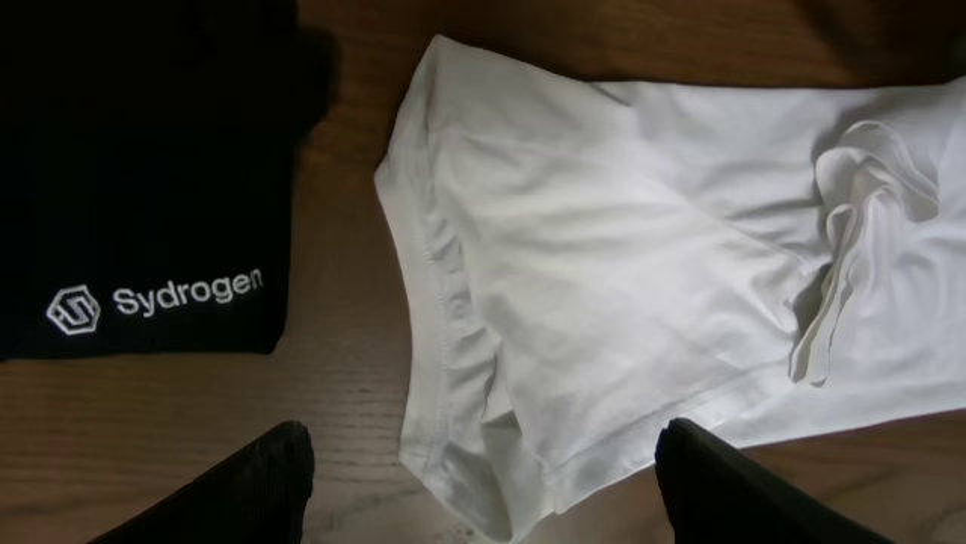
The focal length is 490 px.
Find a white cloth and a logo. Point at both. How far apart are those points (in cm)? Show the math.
White cloth: pixel (606, 212), depth ~ 28.1 cm
Logo: pixel (71, 310), depth ~ 21.2 cm
Offset across the image ~ 25.5 cm
Depth offset = 28.1 - 21.2 = 6.9 cm
Distance = sqrt(offset across the image**2 + depth offset**2) = sqrt(25.5**2 + 6.9**2) = 26.4 cm
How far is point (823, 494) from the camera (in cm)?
31.1
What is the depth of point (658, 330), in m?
0.29
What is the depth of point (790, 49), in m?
0.29
